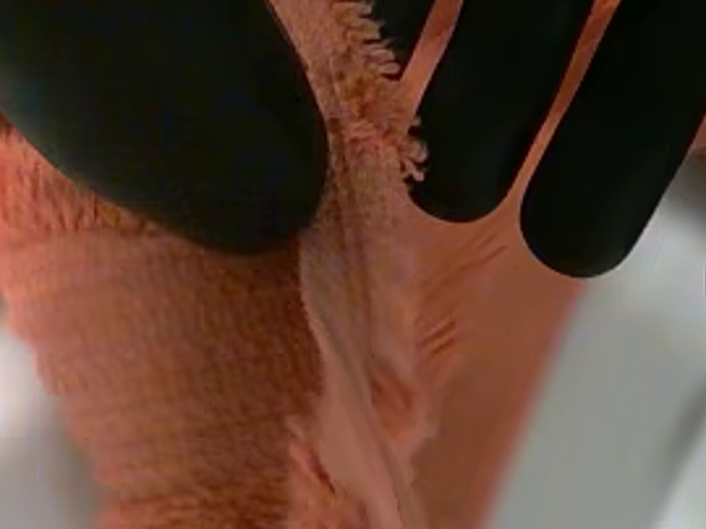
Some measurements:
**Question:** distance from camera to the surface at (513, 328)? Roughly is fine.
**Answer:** That's 17 cm.

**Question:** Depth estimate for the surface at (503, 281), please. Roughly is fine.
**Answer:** Its depth is about 18 cm.

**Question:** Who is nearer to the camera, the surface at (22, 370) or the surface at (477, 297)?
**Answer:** The surface at (22, 370) is nearer.

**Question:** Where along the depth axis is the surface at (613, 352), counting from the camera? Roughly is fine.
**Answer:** I'd say 18 cm.

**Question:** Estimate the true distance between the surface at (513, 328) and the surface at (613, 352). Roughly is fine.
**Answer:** Looks like 2 cm.

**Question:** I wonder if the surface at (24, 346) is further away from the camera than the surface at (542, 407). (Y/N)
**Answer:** N

